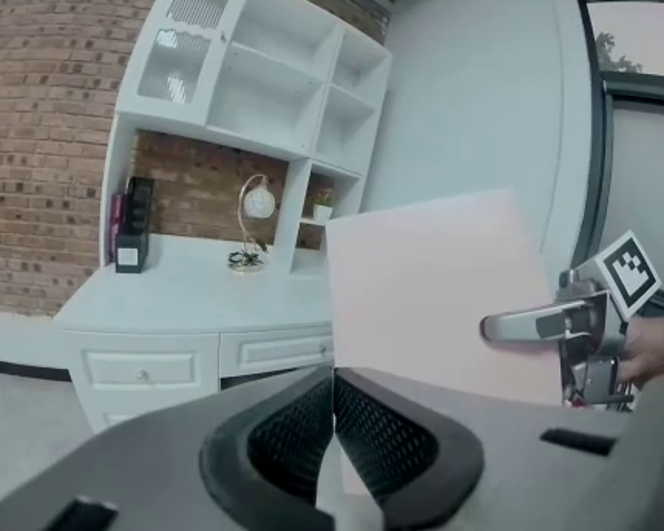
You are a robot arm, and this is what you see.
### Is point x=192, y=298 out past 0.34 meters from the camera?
yes

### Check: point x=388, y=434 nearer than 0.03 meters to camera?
no

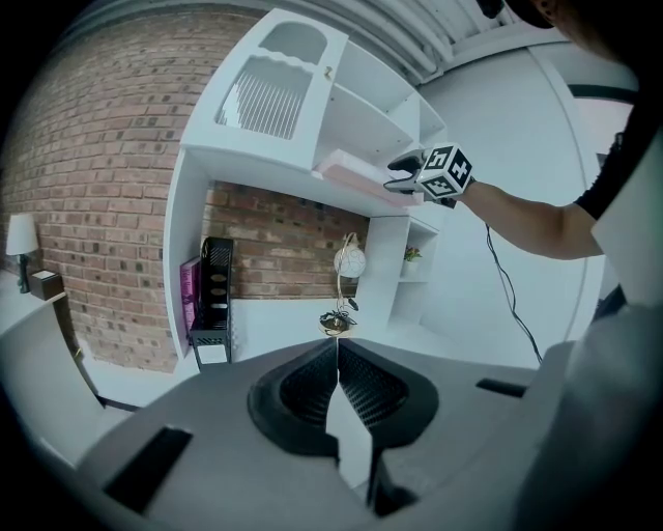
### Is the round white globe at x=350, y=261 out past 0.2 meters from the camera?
yes

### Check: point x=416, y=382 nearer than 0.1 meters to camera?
yes

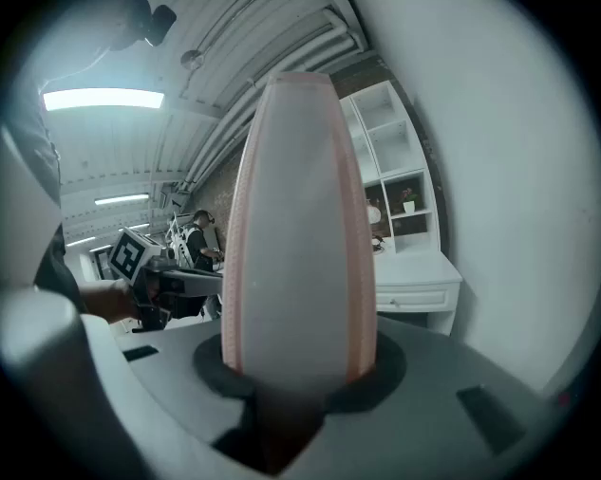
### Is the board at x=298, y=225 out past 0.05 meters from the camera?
yes

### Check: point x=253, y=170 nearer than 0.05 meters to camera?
no

